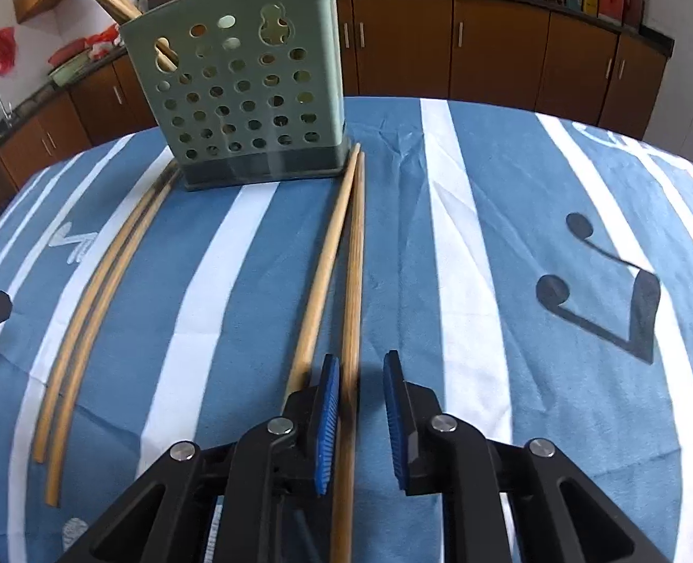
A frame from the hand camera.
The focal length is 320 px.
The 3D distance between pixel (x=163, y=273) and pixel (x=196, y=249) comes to 1 inch.
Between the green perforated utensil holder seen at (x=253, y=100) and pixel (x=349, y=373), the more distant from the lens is the green perforated utensil holder seen at (x=253, y=100).
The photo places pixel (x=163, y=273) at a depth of 7 inches.
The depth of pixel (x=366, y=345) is 5 inches.
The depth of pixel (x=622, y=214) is 7 inches.
